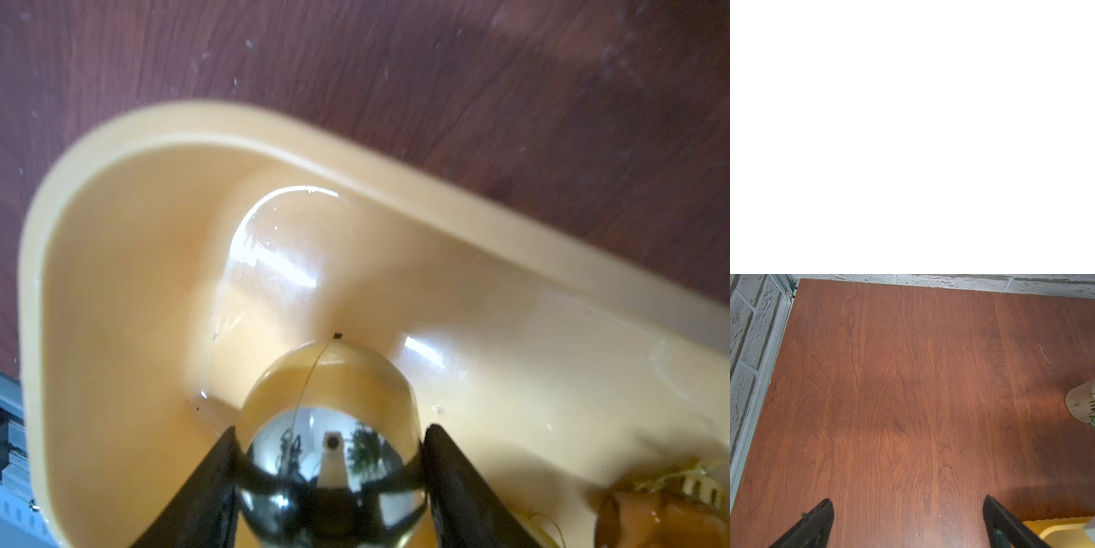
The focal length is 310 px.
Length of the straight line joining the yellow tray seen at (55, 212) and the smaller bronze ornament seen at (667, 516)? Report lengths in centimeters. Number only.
20
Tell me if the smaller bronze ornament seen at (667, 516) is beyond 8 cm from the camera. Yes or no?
Yes
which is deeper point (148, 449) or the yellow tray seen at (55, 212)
point (148, 449)
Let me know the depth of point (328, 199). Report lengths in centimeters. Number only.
11
